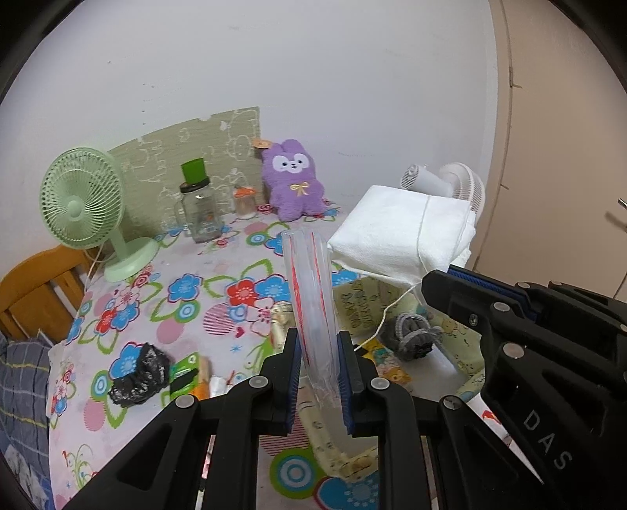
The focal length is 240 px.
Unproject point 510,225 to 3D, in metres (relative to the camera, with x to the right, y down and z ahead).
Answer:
(0.924, -0.230, 0.857)

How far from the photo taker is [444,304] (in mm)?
104

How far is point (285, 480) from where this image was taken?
169 millimetres

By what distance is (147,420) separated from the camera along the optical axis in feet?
0.669

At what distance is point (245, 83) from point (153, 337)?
59.9 cm

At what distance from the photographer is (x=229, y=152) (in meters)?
0.545

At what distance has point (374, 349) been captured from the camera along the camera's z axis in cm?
25.2

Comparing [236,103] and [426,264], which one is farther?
[236,103]

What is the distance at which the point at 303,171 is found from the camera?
0.546m

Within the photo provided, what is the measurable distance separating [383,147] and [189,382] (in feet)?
2.634

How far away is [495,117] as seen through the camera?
2.314ft

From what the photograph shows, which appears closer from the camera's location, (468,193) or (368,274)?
(368,274)

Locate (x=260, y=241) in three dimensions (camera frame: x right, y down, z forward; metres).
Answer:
(-0.120, -0.070, 0.502)

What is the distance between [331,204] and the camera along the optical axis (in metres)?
0.632

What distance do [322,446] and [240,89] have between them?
2.249ft

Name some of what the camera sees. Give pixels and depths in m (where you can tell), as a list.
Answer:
- clear bag (312,298)
- flowered counter (196,298): 0.373 m
- green fan (84,208)
- folded white cloth (404,239): 0.126 m
- yellow basket (361,310): 0.259 m
- black wad (139,373): 0.226 m

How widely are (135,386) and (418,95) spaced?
1.027m

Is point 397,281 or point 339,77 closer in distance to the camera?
point 397,281
